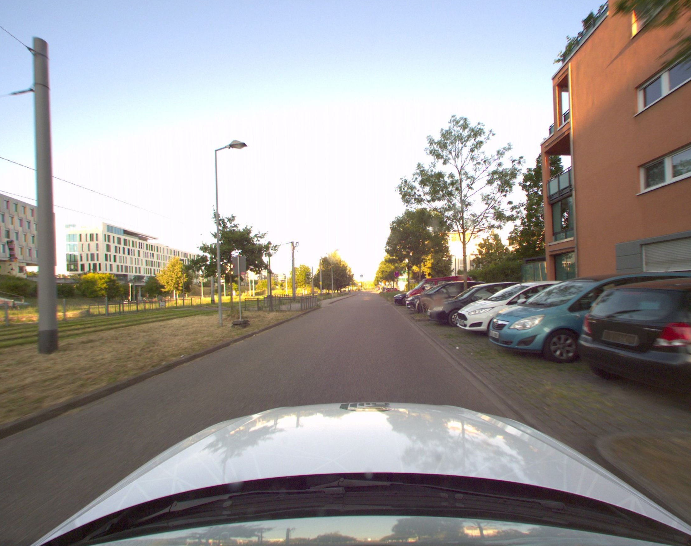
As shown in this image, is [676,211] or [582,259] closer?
[676,211]

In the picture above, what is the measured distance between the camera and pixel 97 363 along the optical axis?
6.54 metres

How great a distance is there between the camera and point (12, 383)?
521cm

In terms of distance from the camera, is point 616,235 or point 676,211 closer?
point 676,211

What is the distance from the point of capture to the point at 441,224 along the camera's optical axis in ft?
51.6

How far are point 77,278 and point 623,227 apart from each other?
100048 mm

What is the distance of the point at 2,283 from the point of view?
52.5 meters

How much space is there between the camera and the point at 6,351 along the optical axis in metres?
7.98

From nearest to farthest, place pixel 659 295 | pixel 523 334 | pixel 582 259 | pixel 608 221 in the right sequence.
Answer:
pixel 659 295 → pixel 523 334 → pixel 608 221 → pixel 582 259

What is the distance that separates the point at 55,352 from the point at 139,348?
6.18ft

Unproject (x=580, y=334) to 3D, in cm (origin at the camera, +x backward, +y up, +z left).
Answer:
(-445, -93, -360)

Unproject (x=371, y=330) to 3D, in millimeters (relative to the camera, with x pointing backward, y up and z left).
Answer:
(-10621, -2013, -913)

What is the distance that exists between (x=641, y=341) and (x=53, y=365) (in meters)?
9.99

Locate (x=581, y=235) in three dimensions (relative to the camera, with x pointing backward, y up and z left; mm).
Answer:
(-13590, 1695, -10881)

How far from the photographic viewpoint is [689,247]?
8.97 metres

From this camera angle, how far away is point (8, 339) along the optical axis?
32.7 feet

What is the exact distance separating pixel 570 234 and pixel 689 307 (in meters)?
14.2

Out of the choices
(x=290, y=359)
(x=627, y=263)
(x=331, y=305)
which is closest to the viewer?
(x=290, y=359)

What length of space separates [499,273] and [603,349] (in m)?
19.9

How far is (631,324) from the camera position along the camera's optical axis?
3.63 metres

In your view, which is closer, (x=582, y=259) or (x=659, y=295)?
(x=659, y=295)

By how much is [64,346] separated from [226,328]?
4.32 meters

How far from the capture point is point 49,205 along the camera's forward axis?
7948 mm
